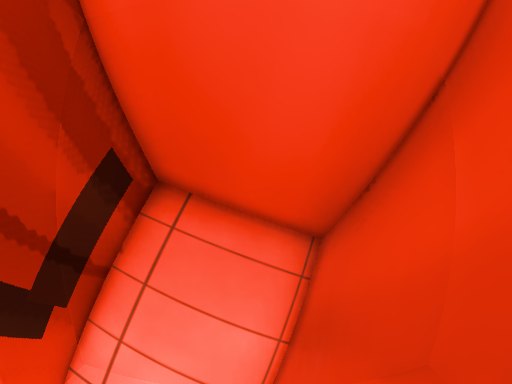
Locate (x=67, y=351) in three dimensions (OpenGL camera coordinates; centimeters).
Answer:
(-21.3, -18.1, -19.2)

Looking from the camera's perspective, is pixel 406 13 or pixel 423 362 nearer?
pixel 423 362

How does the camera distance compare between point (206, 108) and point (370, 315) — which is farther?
point (206, 108)

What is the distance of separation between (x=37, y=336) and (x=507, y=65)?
13.60 inches

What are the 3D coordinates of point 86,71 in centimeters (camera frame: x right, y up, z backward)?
(-12.6, 9.0, -14.6)

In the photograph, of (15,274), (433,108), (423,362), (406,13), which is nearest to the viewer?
(423,362)

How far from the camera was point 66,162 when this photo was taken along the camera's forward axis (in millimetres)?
159

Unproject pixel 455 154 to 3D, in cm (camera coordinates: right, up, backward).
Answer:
(7.2, 1.3, -7.1)

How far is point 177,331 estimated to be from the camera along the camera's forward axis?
23.4 centimetres

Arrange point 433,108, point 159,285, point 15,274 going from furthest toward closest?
1. point 159,285
2. point 15,274
3. point 433,108

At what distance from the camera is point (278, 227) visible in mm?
296

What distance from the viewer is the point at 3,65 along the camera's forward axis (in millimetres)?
79

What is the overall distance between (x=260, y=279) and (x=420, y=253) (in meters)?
0.210

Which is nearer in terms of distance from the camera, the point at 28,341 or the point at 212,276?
the point at 28,341

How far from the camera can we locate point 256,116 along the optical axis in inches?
6.30

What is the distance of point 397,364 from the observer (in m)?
0.061

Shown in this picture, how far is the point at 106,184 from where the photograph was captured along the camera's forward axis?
0.218 m

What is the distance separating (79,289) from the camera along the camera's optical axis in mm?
208

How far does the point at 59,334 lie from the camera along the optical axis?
0.179 meters

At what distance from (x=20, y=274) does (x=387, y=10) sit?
0.277m

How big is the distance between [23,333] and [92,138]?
0.187 metres

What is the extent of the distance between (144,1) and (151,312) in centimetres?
28.0

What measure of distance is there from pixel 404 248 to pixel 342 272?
8.0 centimetres
